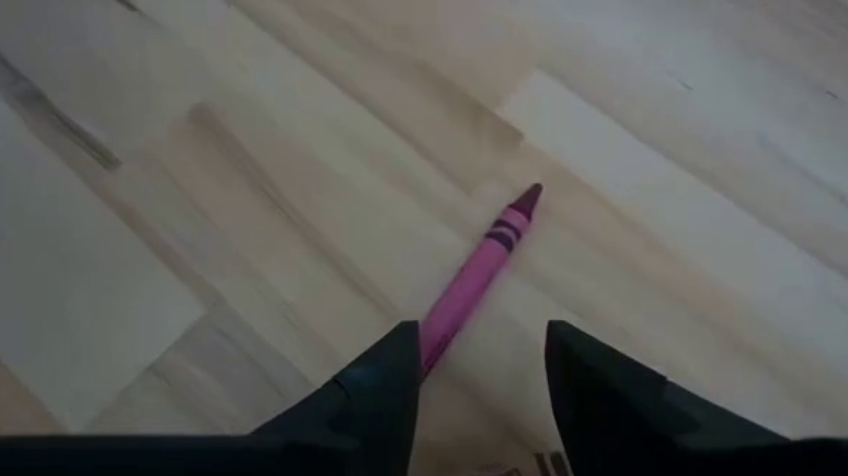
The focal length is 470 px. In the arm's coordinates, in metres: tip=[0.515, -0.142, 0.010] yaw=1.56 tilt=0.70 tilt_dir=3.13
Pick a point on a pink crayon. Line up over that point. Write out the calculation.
Pink crayon: pixel (471, 279)
Where the gripper would land: (483, 344)
Gap right in the picture ≈ -0.003 m
Gap up in the picture ≈ 0.015 m
Picture right, in the arm's axes = (cos(yaw), sin(yaw)) = (cos(1.56), sin(1.56)) = (0.011, 1.000)
Picture up, in the arm's axes = (-sin(yaw), cos(yaw)) = (-1.000, 0.011)
Move = gap right · picture right + gap up · picture up = -0.003 · (0.011, 1.000) + 0.015 · (-1.000, 0.011) = (-0.015, -0.003) m
Goal = tip + move = (0.515, -0.142) + (-0.015, -0.003) = (0.500, -0.145) m
Length of the move = √((-0.015)² + (-0.003)²) = 0.015 m
Lined up before moving (within 0.02 m)? 0.015 < 0.02, so yes
